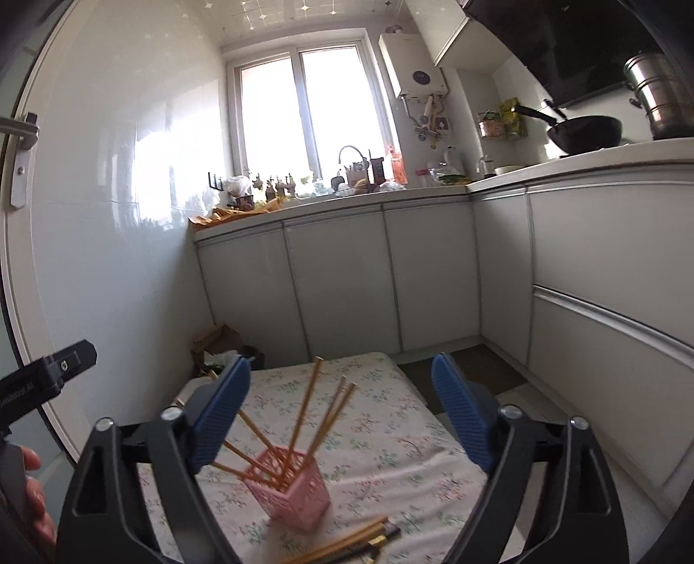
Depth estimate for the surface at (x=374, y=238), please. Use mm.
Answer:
1044 mm.
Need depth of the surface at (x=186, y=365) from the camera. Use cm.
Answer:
80.8 cm, roughly.
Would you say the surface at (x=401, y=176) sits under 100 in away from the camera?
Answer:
yep
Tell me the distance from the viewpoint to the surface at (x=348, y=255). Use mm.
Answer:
1053 mm or so.
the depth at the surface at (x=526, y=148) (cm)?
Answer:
The depth is 107.8 cm.
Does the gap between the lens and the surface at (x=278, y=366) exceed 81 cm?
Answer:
yep
